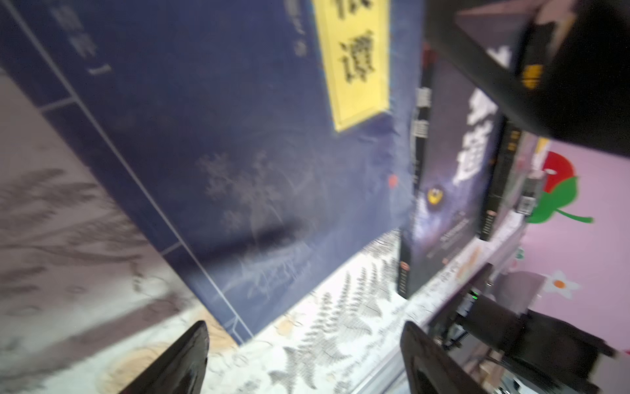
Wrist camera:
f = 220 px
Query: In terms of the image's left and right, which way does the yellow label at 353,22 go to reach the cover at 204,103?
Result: Left
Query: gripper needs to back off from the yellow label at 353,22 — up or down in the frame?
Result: Down
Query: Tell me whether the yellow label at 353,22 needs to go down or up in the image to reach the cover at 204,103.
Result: Down
